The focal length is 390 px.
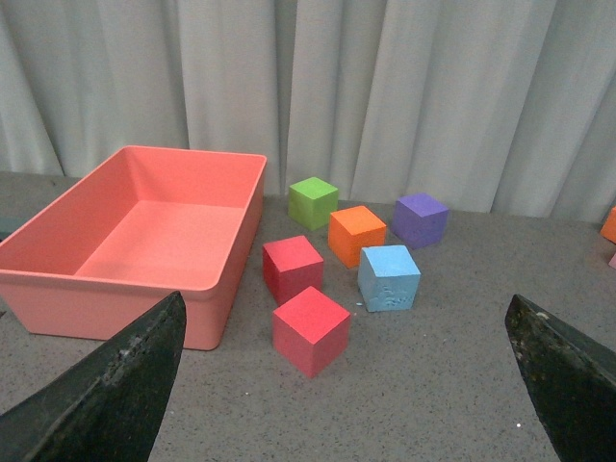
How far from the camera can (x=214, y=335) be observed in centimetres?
40.8

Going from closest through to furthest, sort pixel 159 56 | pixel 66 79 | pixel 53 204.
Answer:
pixel 53 204, pixel 159 56, pixel 66 79

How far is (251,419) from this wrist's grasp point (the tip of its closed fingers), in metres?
0.306

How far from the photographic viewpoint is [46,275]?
361 millimetres

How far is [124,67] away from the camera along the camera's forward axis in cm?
61.3

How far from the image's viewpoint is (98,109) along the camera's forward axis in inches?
27.30

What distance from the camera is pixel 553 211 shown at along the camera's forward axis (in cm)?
71.7

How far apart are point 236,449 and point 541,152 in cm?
65.2

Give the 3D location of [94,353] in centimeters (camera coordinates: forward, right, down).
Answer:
(7.4, -4.1, 2.3)

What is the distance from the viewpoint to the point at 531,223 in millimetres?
702

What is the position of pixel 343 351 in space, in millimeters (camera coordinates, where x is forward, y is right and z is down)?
(435, 40, 130)

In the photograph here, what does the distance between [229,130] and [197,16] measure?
0.584 feet

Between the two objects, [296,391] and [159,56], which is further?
[159,56]

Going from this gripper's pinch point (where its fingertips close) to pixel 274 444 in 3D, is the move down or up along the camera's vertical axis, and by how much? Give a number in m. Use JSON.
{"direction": "down", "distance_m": 0.165}

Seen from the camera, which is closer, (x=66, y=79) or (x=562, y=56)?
(x=562, y=56)

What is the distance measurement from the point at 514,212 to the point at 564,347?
73.0 centimetres

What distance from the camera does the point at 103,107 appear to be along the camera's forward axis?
69.1 cm

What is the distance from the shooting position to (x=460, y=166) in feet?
2.171

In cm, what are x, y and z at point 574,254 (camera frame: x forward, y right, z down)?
(62.6, 43.9, 3.0)

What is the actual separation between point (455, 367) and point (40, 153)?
0.800m

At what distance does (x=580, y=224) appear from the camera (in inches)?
27.92

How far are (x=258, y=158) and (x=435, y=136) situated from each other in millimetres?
301

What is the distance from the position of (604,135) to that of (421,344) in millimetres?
514

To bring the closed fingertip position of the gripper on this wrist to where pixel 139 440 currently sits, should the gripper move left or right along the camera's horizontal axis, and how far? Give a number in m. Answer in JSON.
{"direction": "left", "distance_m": 0.043}

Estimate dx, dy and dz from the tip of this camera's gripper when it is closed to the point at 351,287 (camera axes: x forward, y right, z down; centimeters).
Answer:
(42.7, 5.2, 4.8)

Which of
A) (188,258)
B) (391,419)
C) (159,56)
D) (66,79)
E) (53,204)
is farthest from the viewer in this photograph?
(66,79)

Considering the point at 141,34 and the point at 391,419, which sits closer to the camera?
the point at 391,419
